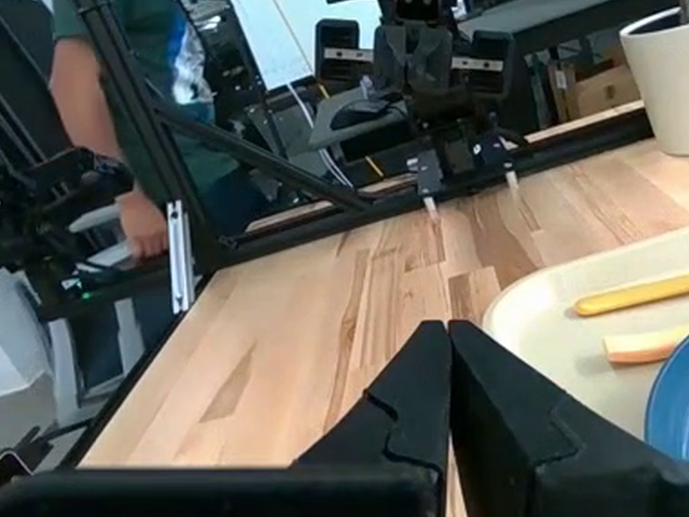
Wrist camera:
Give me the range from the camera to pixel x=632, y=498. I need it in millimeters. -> 39mm
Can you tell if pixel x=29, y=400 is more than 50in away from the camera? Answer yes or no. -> Yes
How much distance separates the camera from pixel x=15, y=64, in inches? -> 109.5in
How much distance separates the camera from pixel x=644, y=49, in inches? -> 22.1in
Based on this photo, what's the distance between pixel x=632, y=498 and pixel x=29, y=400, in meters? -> 3.246m
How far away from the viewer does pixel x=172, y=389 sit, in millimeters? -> 552mm
